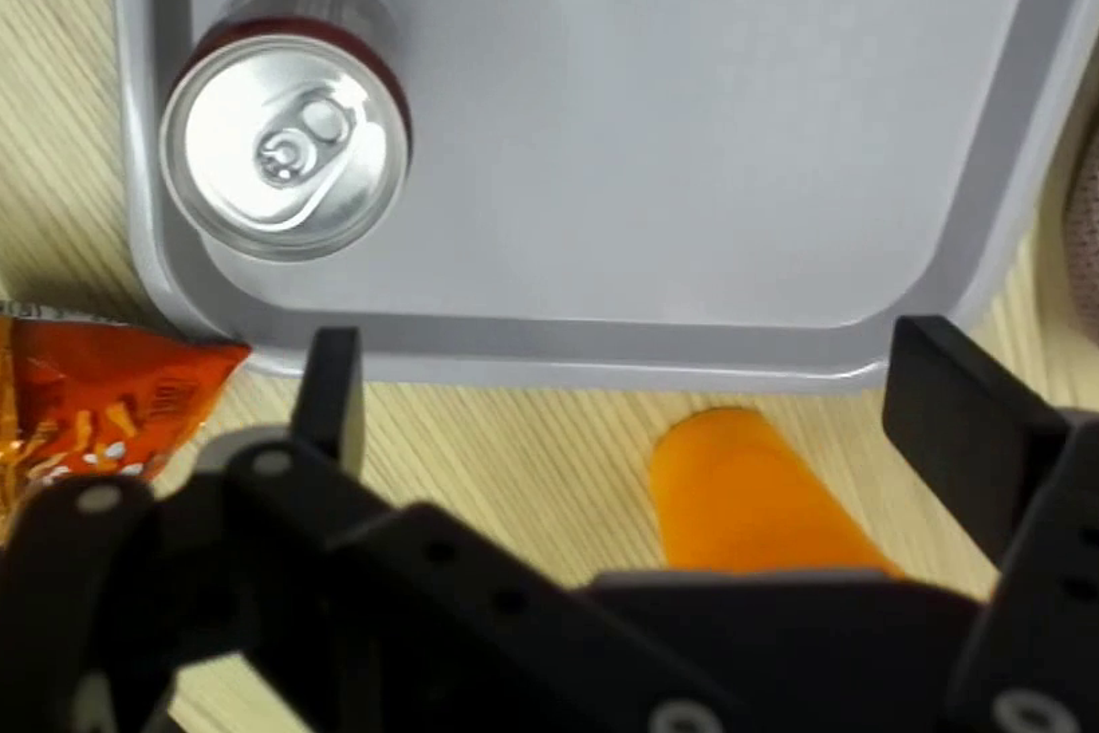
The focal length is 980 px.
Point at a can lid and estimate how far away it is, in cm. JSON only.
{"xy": [287, 131], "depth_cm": 21.5}
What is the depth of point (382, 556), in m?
0.09
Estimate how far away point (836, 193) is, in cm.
34.6
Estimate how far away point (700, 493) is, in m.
0.35
